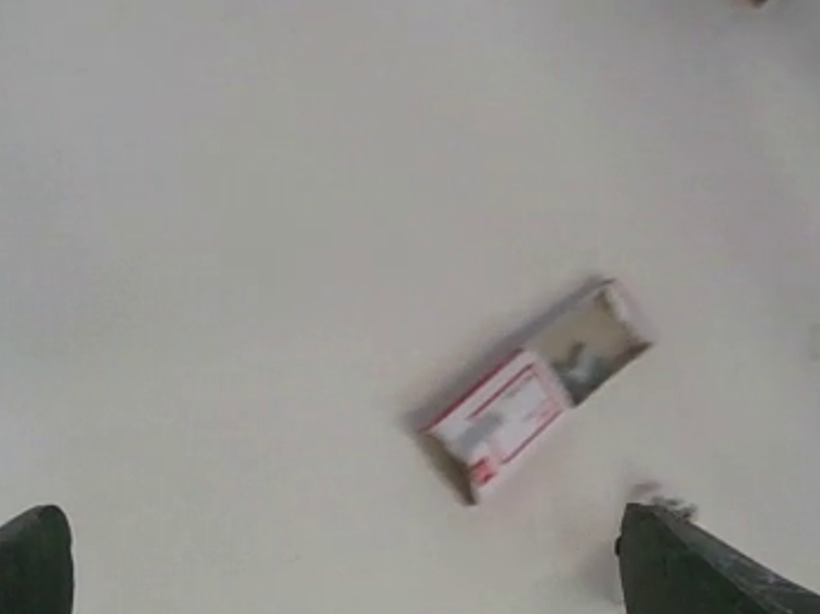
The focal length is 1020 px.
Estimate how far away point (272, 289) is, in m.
0.428
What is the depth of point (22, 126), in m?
0.406
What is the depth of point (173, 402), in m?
0.397
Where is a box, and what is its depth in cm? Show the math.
Position in the image: (563, 357)
Edges: (506, 349), (564, 417)
Span in pixels = sqrt((564 - 506)^2 + (417 - 349)^2) = 89 px
Real span: about 4.0 cm
Distance = focal length * real span / span in pixels = 1020 * 4.0 / 89 = 45.8 cm
